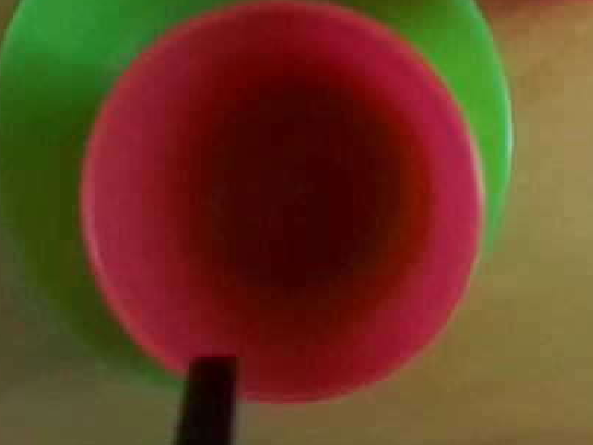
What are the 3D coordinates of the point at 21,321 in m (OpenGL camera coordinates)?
(-0.078, -0.028, -0.299)

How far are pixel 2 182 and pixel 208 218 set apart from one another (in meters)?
0.056

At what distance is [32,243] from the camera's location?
0.833ft

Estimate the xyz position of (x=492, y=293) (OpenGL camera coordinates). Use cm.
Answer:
(5.2, -1.9, -28.9)

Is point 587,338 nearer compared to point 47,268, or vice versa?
point 47,268

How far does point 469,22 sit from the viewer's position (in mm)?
238

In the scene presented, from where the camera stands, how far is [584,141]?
0.284 meters

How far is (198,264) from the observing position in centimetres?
25.9

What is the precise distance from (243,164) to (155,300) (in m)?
0.076

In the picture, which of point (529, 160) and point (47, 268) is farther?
point (529, 160)

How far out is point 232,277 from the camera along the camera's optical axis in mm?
275

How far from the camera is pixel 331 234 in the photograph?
28.8 centimetres

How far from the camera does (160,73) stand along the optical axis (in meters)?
0.210

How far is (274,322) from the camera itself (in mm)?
255

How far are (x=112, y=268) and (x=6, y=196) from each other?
55 millimetres

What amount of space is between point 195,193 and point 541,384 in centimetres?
10.6

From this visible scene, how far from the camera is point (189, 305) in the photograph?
235 mm

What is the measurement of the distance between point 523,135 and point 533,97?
1.0cm

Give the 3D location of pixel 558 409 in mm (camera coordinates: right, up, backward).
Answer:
(71, -51, -289)
